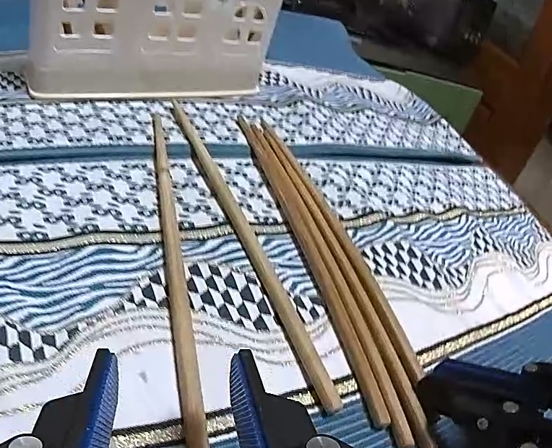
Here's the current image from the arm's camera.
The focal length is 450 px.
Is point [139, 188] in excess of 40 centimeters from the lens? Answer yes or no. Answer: no
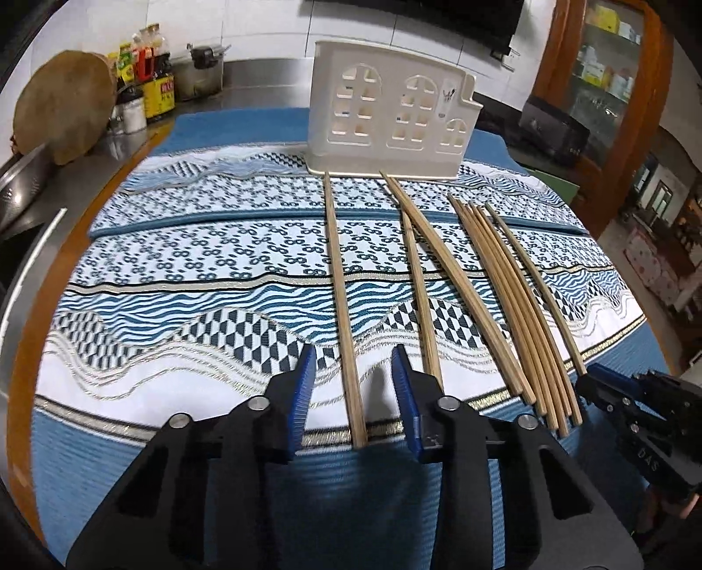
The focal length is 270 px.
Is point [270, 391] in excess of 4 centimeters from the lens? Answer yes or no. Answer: yes
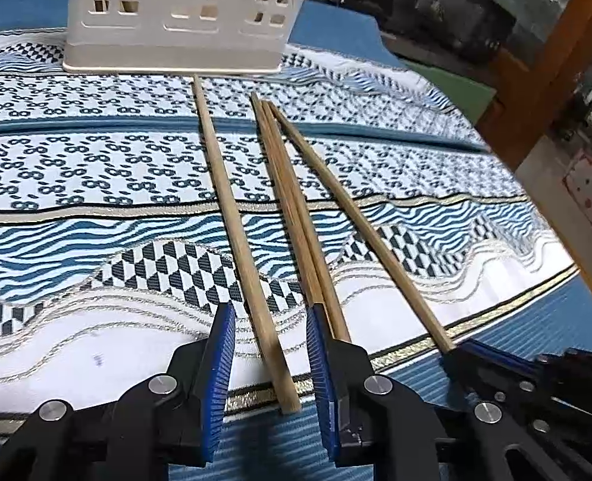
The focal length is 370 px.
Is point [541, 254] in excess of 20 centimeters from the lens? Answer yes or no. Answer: yes
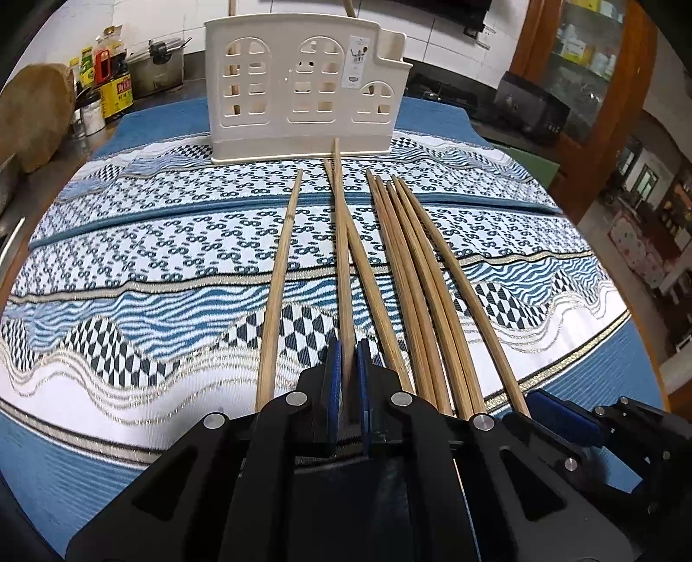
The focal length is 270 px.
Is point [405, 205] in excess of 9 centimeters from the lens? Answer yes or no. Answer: yes
